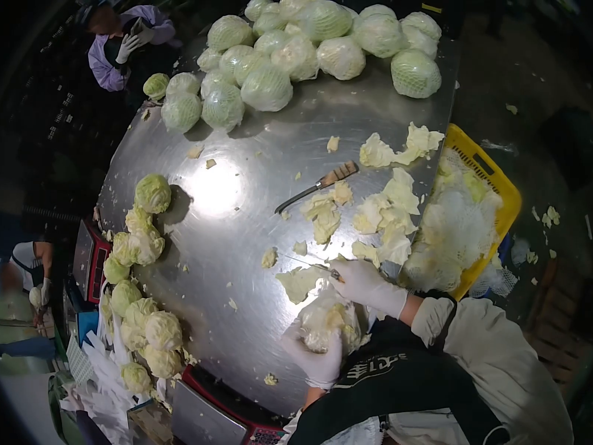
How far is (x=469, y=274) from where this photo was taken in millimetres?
547

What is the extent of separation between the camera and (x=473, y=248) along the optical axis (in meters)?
0.52

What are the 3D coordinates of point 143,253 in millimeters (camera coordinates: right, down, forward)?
(-417, 79, 511)

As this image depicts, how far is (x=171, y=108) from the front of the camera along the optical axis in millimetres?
546

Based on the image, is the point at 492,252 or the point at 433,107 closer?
the point at 433,107

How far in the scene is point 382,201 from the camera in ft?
1.38

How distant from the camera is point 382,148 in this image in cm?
46.8

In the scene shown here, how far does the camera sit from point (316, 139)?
20.59 inches

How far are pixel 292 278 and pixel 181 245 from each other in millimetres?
335

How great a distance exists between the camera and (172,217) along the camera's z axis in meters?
0.60

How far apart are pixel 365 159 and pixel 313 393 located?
1.541ft

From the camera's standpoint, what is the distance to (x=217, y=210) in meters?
0.56

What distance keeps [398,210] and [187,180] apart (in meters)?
0.57

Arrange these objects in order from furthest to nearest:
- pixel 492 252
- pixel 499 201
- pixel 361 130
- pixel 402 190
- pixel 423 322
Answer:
pixel 499 201 > pixel 492 252 > pixel 361 130 > pixel 402 190 > pixel 423 322

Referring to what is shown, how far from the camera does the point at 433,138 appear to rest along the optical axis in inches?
17.44

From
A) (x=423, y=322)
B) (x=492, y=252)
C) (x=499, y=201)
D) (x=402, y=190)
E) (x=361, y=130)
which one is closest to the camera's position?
(x=423, y=322)

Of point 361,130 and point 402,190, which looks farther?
point 361,130

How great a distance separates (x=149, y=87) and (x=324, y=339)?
1.02 meters

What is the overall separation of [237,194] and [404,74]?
492mm

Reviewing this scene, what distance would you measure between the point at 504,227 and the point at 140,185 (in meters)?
1.14

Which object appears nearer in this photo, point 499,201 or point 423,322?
point 423,322

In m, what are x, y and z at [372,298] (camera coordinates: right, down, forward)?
(0.129, 0.131, 0.361)

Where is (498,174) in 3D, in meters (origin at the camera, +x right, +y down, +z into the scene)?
(0.722, -0.184, 0.568)
